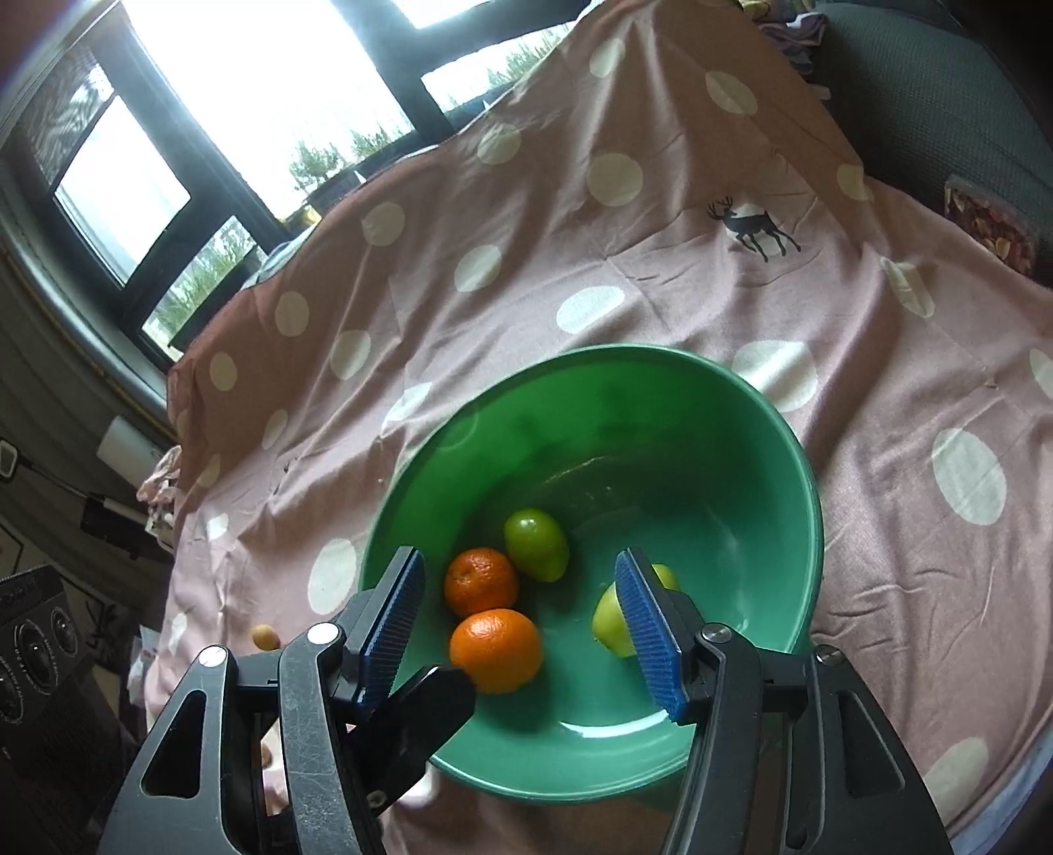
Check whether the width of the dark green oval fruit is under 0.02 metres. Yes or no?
no
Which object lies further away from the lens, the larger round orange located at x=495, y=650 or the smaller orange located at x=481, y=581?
As for the larger round orange located at x=495, y=650 and the smaller orange located at x=481, y=581, the farther away is the smaller orange.
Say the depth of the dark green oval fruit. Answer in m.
The camera sees the dark green oval fruit at a depth of 0.212 metres.
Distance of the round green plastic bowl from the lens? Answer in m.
The round green plastic bowl is at a depth of 0.130 metres.
